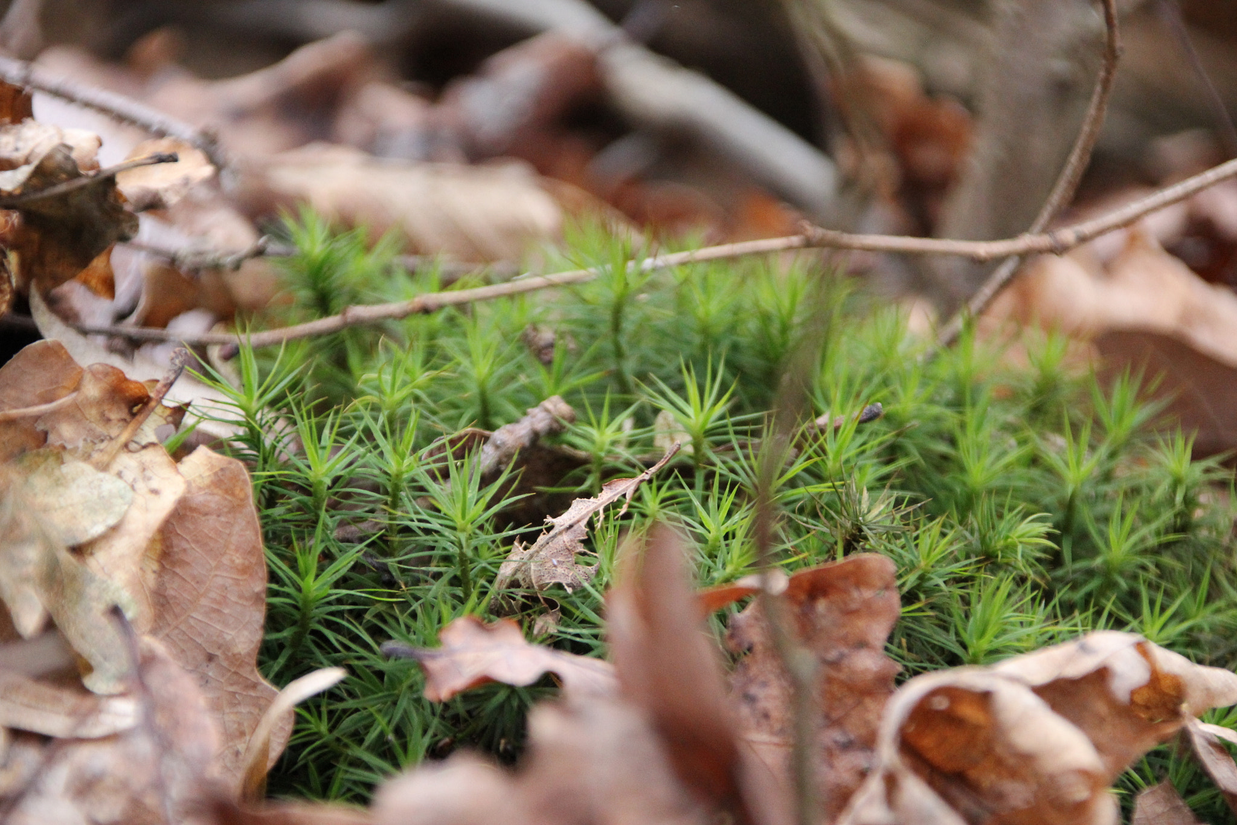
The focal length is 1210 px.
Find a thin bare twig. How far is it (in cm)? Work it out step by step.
Pixel: (282, 250)
Edge pixels: (126, 243), (516, 269)
Apparent size = √((516 − 126)² + (269 − 243)²) = 391 px
Real size ≈ 7.2 cm
Distance from the camera = focal length × real size ÷ apparent size = 1210 × 7.2 ÷ 391 = 22.3 cm
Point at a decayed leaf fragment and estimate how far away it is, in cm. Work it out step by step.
Pixel: (218, 600)
Edge pixels: (198, 449), (238, 781)
Apparent size = √((238 − 198)² + (781 − 449)²) = 334 px
Real size ≈ 4.5 cm
Distance from the camera = focal length × real size ÷ apparent size = 1210 × 4.5 ÷ 334 = 16.3 cm
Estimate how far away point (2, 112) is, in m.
0.20
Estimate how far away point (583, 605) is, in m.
0.17
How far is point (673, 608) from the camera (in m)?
0.13
